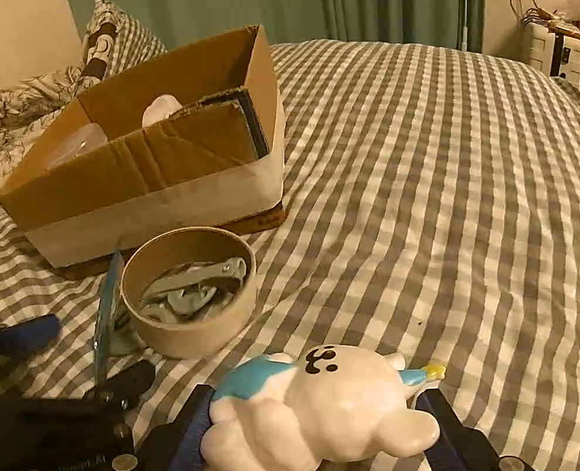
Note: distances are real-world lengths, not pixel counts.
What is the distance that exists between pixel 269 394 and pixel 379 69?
442 mm

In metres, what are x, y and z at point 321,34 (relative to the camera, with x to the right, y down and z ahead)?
(0.172, -1.291, 2.034)

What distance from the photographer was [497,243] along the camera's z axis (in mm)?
207

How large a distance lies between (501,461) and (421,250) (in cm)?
16.5

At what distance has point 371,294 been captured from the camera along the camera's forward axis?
7.51 inches

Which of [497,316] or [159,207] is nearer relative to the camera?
[497,316]

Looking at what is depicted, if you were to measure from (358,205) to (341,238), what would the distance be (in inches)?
1.29

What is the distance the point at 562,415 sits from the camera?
0.413ft

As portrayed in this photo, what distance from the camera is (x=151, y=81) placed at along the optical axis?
0.35 m

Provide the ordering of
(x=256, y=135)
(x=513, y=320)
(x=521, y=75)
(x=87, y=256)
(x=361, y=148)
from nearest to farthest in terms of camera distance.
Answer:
(x=513, y=320)
(x=256, y=135)
(x=87, y=256)
(x=361, y=148)
(x=521, y=75)

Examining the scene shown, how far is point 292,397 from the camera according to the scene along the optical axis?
91 mm

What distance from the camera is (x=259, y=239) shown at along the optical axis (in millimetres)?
267

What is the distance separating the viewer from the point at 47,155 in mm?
286

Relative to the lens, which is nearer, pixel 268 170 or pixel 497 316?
pixel 497 316

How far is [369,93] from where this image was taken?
38.0 centimetres

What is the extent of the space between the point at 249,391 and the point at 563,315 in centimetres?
18.5

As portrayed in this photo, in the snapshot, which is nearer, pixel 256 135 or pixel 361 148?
pixel 256 135

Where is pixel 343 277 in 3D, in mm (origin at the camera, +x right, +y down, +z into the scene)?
(31, 24, 207)

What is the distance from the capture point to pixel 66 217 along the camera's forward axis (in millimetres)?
236

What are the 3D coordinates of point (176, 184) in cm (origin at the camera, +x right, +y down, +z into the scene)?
(-7.4, -3.5, 23.0)

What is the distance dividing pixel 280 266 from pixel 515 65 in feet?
1.58

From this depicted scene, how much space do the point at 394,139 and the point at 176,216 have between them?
0.634 ft

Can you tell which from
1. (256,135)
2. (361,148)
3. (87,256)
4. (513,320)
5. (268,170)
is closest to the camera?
(513,320)
